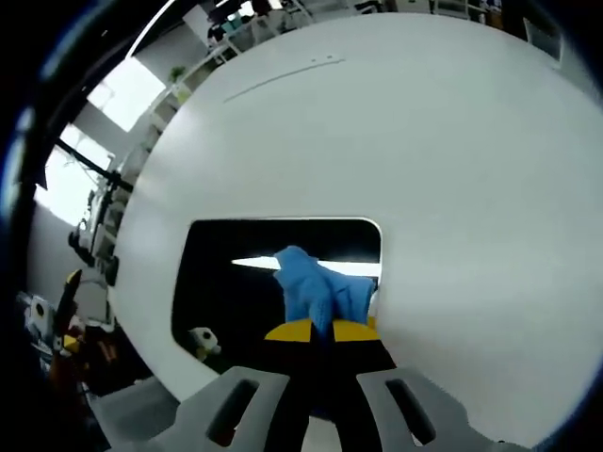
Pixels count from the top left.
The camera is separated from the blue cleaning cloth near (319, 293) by 10.7 cm.
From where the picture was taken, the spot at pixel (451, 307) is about 10.4 cm away.
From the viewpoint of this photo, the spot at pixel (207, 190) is 24.4 cm away.
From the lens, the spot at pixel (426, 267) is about 12.0 cm away.
